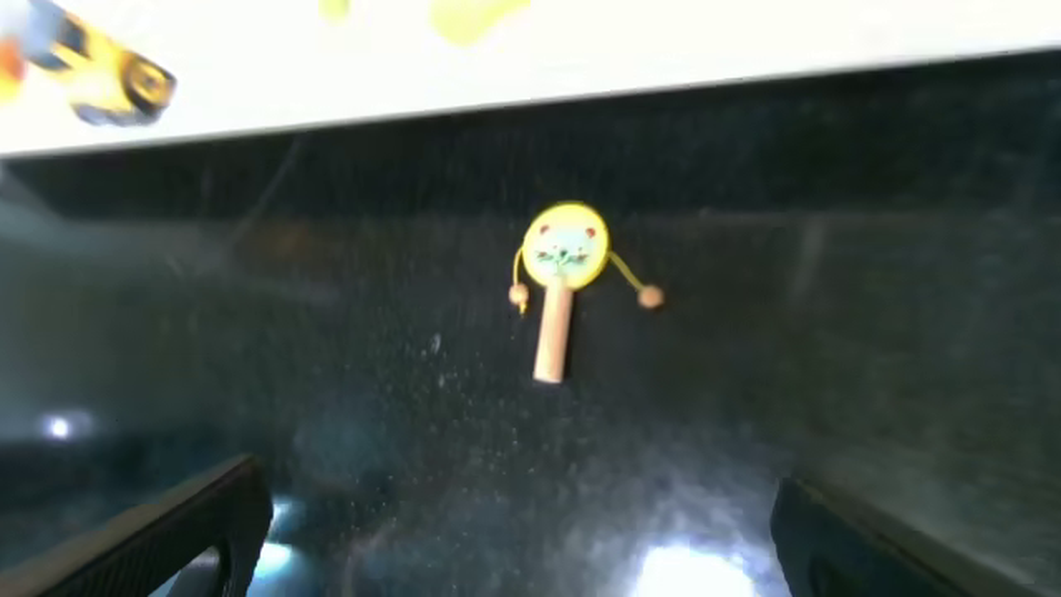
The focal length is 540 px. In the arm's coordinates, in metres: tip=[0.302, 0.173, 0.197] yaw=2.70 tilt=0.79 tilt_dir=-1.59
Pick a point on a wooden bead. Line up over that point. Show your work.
Wooden bead: pixel (650, 297)
Where the gripper would land: (671, 441)
Error right in the image ≈ -0.007 m
Error up in the image ≈ 0.072 m
Image right, in the arm's axes = (cos(yaw), sin(yaw)) = (cos(2.70), sin(2.70)) = (-0.904, 0.427)
Image up, in the arm's axes = (-sin(yaw), cos(yaw)) = (-0.427, -0.904)
Move = error right × image right + error up × image up = -0.007 × (-0.904, 0.427) + 0.072 × (-0.427, -0.904) = (-0.024, -0.068) m
Target = tip + move = (0.302, 0.173) + (-0.024, -0.068) = (0.278, 0.105) m
Distance to move = √((-0.024)² + (-0.068)²) = 0.072 m
Lined up before the move (within 0.02 m)? 0.072 ≥ 0.02, so no
